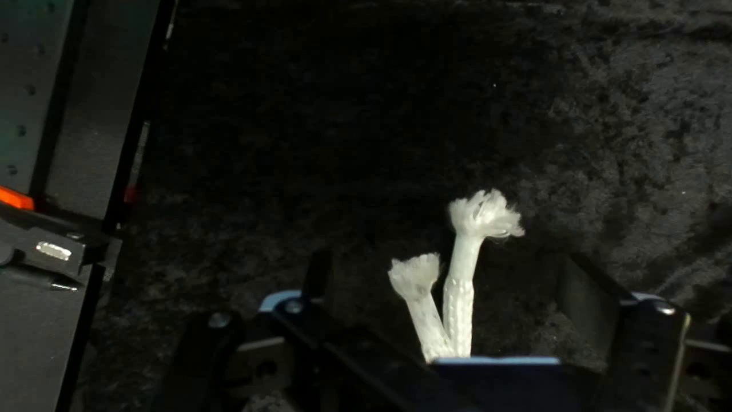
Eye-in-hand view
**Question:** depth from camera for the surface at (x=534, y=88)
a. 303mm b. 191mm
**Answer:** b.

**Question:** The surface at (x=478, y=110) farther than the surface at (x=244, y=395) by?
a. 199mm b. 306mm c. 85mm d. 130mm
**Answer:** c.

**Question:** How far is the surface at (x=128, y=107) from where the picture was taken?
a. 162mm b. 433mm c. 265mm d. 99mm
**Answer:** c.

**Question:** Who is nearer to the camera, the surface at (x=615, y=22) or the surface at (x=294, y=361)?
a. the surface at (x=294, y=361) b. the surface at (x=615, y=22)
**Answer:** a.

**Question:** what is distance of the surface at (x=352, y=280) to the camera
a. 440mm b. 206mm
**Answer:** b.

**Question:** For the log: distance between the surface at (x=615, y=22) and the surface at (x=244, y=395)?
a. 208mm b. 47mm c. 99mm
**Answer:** a.

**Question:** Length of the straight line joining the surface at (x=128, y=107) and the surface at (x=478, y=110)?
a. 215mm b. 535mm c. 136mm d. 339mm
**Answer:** a.

